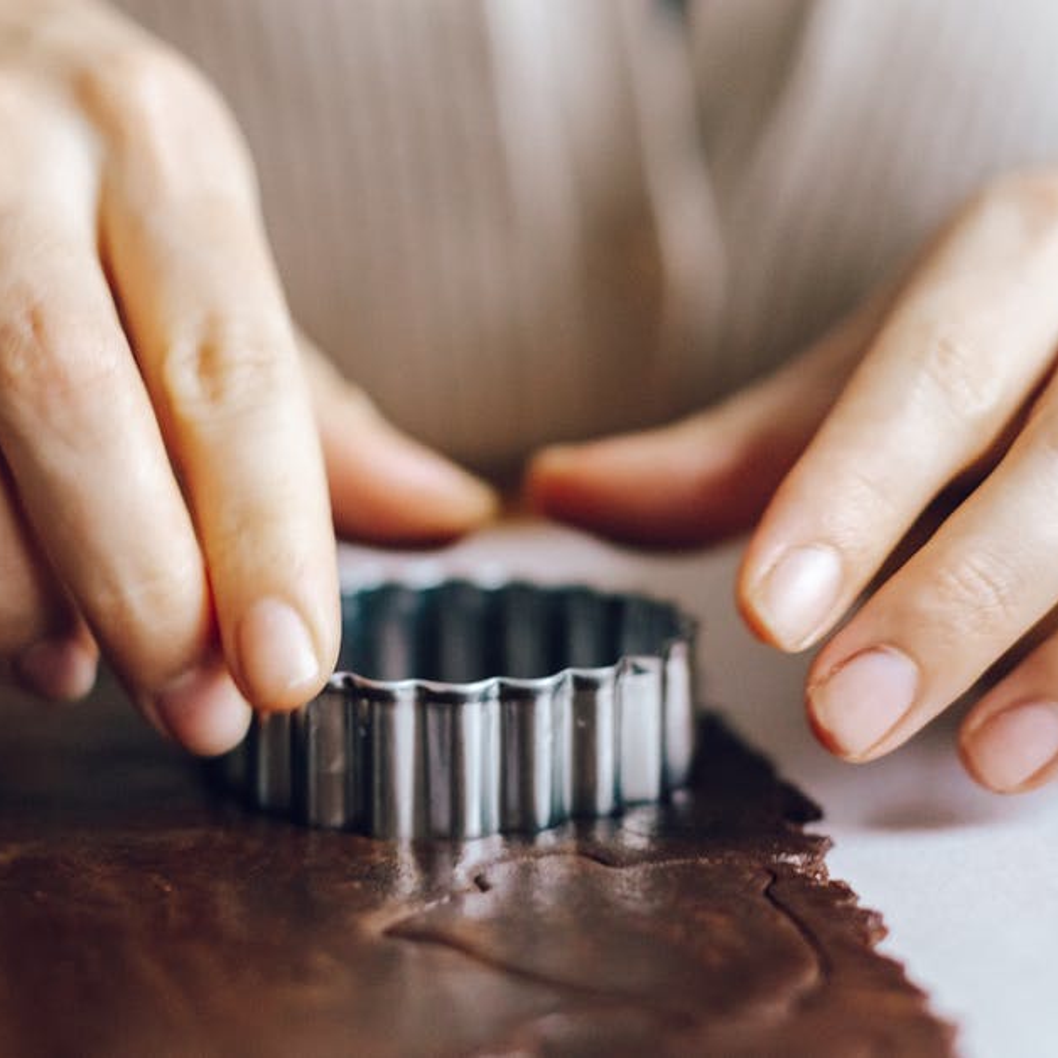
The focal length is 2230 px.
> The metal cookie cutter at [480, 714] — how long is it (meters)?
0.058 meters.
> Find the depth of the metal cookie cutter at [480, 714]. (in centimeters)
26.2 centimeters.
